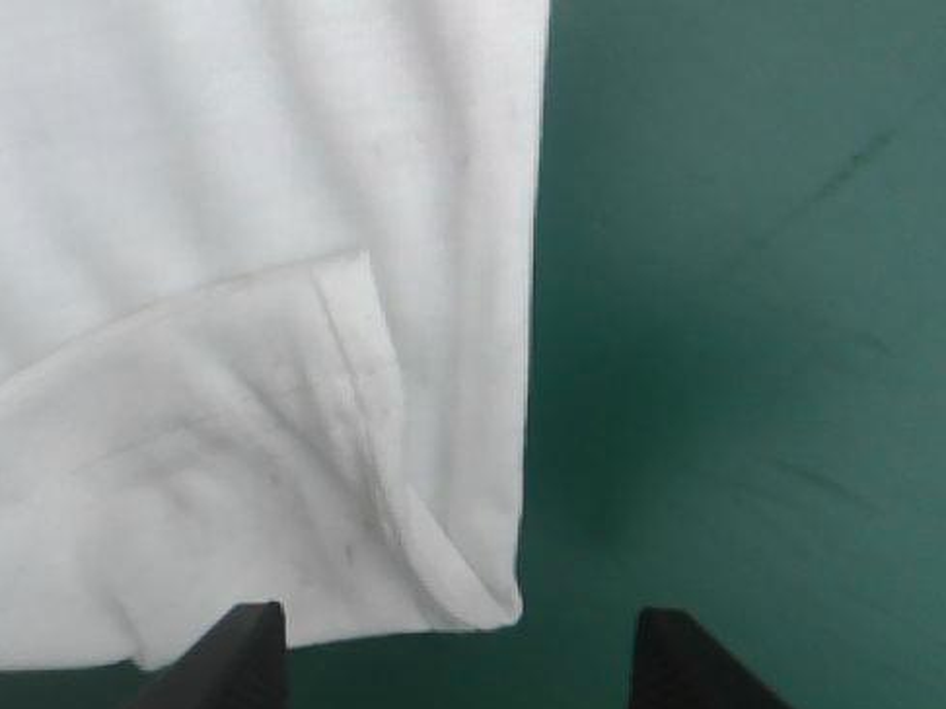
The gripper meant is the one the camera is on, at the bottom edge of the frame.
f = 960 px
tool-frame move to the cloth seen at <180, 263>: Left by 4 centimeters, up by 5 centimeters, forward by 3 centimeters
